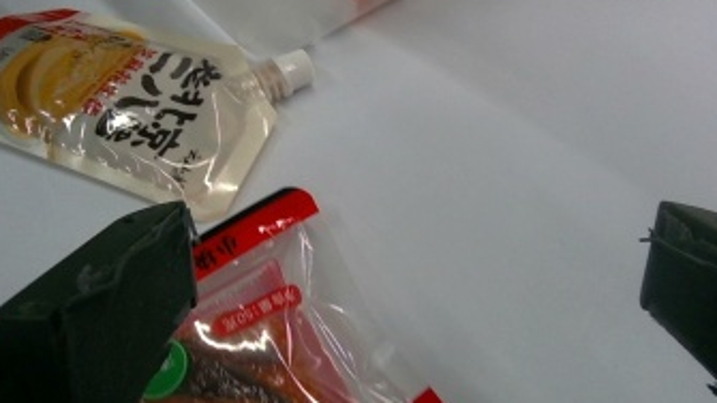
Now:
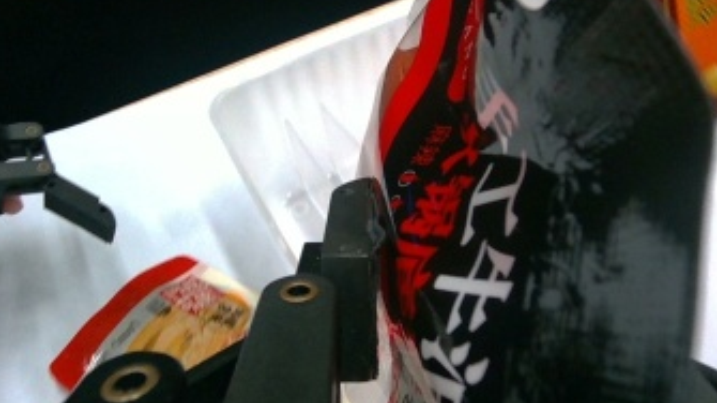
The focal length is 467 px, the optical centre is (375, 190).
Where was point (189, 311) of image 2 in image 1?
[75, 37]
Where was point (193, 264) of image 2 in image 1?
[73, 13]
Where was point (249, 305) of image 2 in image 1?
[144, 37]
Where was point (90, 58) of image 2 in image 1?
out of view
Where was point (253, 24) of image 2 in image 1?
out of view
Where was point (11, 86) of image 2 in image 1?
out of view
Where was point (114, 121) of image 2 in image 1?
out of view
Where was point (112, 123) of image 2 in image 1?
out of view
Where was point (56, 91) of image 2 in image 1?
out of view
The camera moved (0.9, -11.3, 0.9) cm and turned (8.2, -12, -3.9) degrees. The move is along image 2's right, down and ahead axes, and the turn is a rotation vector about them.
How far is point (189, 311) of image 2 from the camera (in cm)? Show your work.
In image 1: (75, 37)
Lens distortion: small
Corrected for the turn = (75, 37) rotated by (-8.2, 12, 3.9) degrees = (213, 105)
Disparity in y = 105 - 311 = -206 px
Pixels from centre = 105 - 190 = -85 px
Depth = (focal length * move down - pixels from centre * move ahead) / disparity = (467 * (-11.3) - (-85) * 0.9) / (-206) = (-5277.1 - (-76.5)) / (-206) = -5200.6 / (-206) = 25.2 cm
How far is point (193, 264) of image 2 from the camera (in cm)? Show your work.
In image 1: (73, 13)
Lens distortion: small
Corrected for the turn = (73, 13) rotated by (-8.2, 12, 3.9) degrees = (214, 85)
Disparity in y = 85 - 264 = -179 px
Pixels from centre = 85 - 190 = -105 px
Depth = (focal length * move down - pixels from centre * move ahead) / disparity = (467 * (-11.3) - (-105) * 0.9) / (-179) = (-5277.1 - (-94.5)) / (-179) = -5182.6 / (-179) = 29.0 cm
